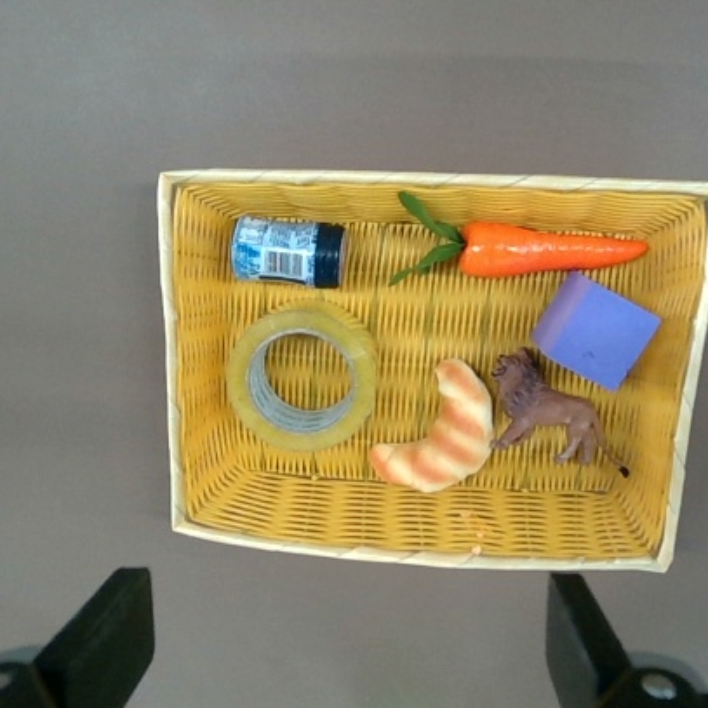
Query: Measuring how far the tape is from the croissant, with the tape's end hooked on the croissant, which way does the tape run across the photo: left or right?
Result: left
Query: From the camera's view, to catch the croissant before it topples sideways into the tape, put the support on its left or right side?
Result: left
Query: Scanning this image left to right, as in English, would you reach the carrot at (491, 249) after or before the centre?
Result: after
Query: Compared with the spot now at the image centre, does the carrot slip out of the picture earlier or later when the camera turns left?
Result: earlier
